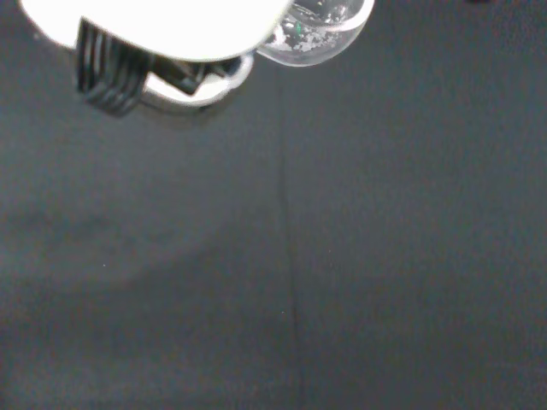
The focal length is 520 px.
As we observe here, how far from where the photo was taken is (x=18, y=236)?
35.1 cm

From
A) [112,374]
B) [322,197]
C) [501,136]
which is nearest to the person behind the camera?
[112,374]

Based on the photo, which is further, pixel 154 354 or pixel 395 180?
pixel 395 180

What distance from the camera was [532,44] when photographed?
517 mm

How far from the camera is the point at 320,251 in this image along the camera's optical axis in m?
0.37

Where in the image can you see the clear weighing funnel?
(320,36)

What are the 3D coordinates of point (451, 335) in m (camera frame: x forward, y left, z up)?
(0.355, -0.118, -0.088)

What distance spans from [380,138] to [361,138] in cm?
1.7

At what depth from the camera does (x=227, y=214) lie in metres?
0.38

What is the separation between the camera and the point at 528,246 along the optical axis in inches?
15.69

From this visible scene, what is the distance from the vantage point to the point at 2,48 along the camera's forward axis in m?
0.43

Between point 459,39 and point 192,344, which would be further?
point 459,39

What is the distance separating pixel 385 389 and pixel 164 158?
0.23 meters

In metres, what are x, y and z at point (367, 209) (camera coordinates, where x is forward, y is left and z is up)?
(0.396, -0.069, -0.003)

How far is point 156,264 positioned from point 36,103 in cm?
16.7

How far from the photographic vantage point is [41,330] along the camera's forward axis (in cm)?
32.2

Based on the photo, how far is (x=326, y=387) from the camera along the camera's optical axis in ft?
1.07

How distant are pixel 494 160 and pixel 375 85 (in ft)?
0.39
